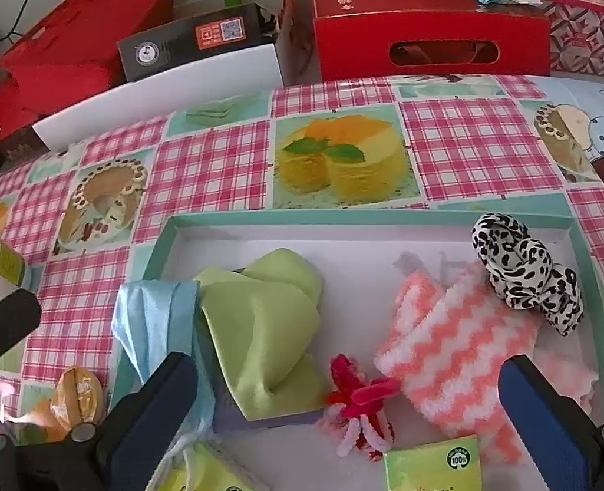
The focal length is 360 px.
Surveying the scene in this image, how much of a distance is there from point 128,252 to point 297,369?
0.625 feet

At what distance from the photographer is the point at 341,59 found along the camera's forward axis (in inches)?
16.03

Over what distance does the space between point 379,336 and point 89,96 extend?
0.482 meters

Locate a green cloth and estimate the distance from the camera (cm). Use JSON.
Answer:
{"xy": [262, 329], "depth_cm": 17.7}

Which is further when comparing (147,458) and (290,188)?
(290,188)

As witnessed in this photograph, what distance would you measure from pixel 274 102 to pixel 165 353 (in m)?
0.272

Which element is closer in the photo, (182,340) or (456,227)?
(182,340)

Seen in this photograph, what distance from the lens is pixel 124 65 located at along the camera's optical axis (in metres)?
0.378

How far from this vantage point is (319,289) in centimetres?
22.5

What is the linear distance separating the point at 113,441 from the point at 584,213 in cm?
31.9

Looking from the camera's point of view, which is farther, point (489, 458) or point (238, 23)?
point (238, 23)

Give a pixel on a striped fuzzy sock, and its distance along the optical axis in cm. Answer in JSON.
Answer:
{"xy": [451, 359], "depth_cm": 15.9}

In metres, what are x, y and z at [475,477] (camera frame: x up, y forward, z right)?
(-0.107, 0.127, 0.076)

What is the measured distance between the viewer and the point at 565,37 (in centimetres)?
39.1

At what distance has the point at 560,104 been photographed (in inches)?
11.44

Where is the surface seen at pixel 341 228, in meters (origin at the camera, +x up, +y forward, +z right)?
(0.011, 0.241, 0.026)

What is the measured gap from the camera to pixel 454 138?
0.287 metres

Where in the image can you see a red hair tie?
(362, 400)

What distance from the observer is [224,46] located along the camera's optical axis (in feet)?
1.249

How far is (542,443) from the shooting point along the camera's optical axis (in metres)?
0.066

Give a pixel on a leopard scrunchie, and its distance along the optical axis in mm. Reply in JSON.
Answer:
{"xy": [527, 270], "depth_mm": 148}
